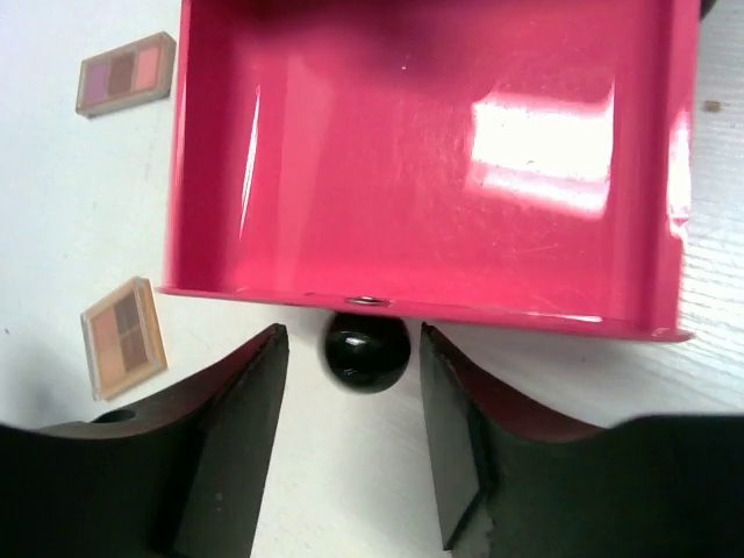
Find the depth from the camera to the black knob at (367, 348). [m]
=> It's roughly 0.149 metres from the lens.
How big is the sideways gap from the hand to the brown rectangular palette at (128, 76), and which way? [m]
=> About 0.189 metres left.
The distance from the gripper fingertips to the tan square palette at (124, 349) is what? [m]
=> Looks like 0.244 metres.
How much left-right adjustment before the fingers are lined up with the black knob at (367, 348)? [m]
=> Probably 0.005 metres right.
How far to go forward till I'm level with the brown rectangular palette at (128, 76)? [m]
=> Looks like 0.271 metres.
